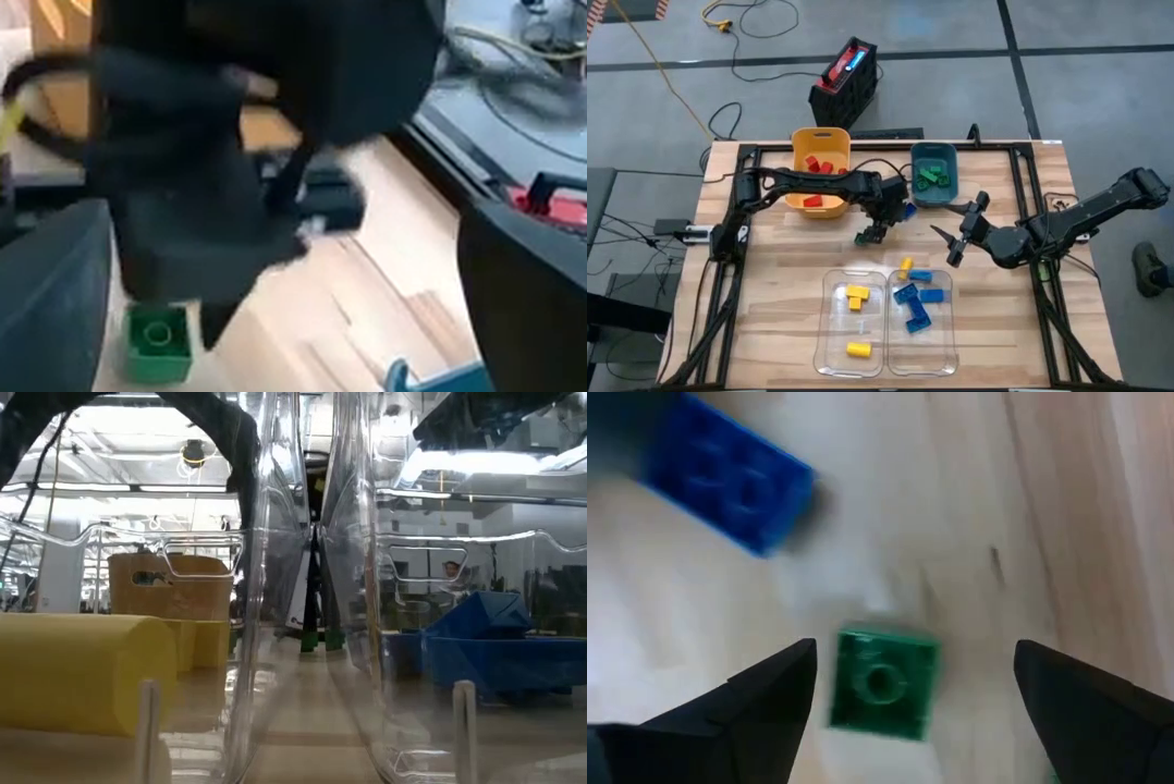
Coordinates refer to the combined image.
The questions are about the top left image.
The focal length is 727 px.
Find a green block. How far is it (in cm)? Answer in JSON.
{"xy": [155, 341], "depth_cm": 35.7}
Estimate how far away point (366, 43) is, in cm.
19.7
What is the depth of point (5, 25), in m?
0.579
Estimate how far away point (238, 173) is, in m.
0.237
